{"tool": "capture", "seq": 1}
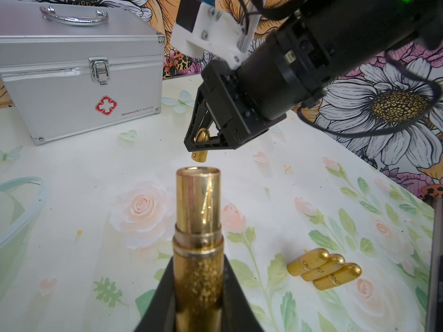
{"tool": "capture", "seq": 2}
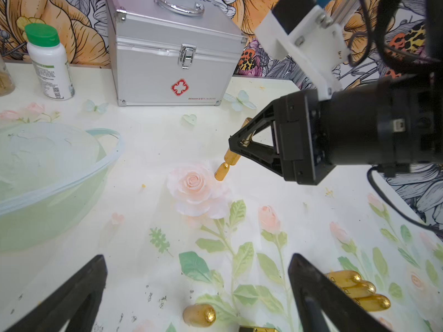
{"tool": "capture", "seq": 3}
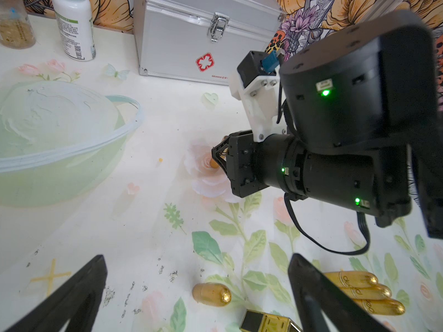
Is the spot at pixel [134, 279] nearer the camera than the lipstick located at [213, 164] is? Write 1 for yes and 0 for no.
1
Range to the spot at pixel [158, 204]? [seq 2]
11.4 in
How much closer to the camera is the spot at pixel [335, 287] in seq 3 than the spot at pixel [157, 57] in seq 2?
9.7 in
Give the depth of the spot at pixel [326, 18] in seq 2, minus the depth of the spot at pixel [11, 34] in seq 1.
-1.9 in
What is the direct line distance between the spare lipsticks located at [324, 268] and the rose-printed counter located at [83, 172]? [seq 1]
15.3 in
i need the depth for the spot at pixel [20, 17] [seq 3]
9.4 in
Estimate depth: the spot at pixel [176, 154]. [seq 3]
12.0 in
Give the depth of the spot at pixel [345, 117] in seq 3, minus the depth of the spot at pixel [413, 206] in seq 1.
-15.1 in
